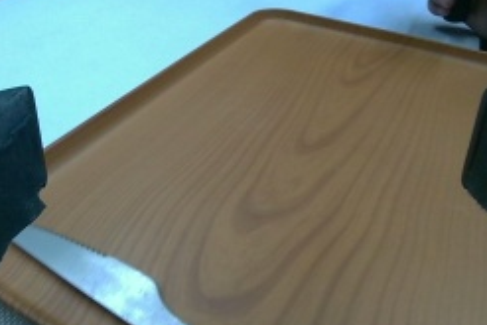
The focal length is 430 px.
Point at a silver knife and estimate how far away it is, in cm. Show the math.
Position in the image: (99, 274)
Opposite edges: (109, 310), (135, 271)
Size in the image = √((135 − 109)² + (310 − 271)²) = 47 px
Physical size ≈ 1.9 cm
Depth = focal length × physical size ÷ size in the image = 430 × 1.9 ÷ 47 = 17.4 cm
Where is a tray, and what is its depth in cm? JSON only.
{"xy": [261, 178], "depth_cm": 24.3}
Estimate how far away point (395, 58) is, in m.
0.390
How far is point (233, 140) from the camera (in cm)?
27.2
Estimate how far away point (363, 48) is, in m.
0.405
